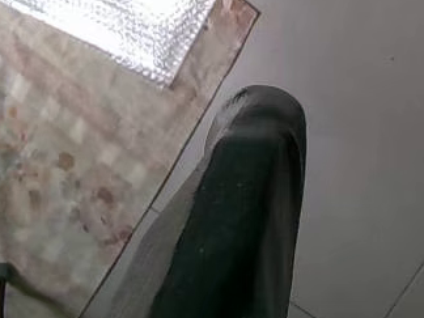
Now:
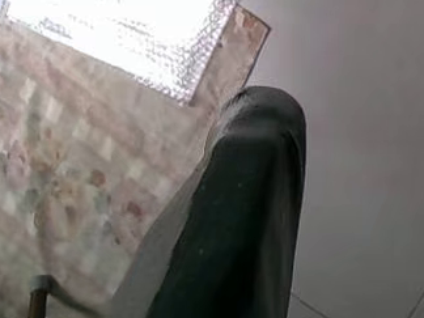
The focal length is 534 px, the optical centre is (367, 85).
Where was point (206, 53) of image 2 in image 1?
[190, 34]
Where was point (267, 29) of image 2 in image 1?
[256, 13]
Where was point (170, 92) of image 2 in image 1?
[150, 74]
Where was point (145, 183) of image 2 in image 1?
[119, 169]
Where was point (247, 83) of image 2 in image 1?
[235, 71]
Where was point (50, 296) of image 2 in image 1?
[9, 285]
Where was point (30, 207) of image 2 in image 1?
out of view
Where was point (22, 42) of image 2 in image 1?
out of view
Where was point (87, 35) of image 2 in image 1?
[60, 10]
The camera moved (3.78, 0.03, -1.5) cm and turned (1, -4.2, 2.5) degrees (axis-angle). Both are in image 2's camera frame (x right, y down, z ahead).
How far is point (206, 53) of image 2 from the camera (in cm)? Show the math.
Match in image 1: (190, 34)
Lens distortion: small
With the camera's turn undone = (190, 34) rotated by (-1, 4.2, -2.5) degrees = (231, 51)
Shift in x = 231 - 206 = 25 px
Pixels from centre = 231 - 367 = -136 px
Depth = (focal length * move right - pixels from centre * move ahead) / shift = (534 * 3.78 - (-136) * (-1.5)) / 25 = (2018.52 - 204) / 25 = 1814.52 / 25 = 72.6 cm
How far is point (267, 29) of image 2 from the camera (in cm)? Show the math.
Match in image 1: (256, 13)
Lens distortion: small
With the camera's turn undone = (256, 13) rotated by (-1, 4.2, -2.5) degrees = (294, 27)
Shift in x = 294 - 267 = 27 px
Pixels from centre = 294 - 367 = -73 px
Depth = (focal length * move right - pixels from centre * move ahead) / shift = (534 * 3.78 - (-73) * (-1.5)) / 27 = (2018.52 - 109.5) / 27 = 1909.02 / 27 = 70.7 cm
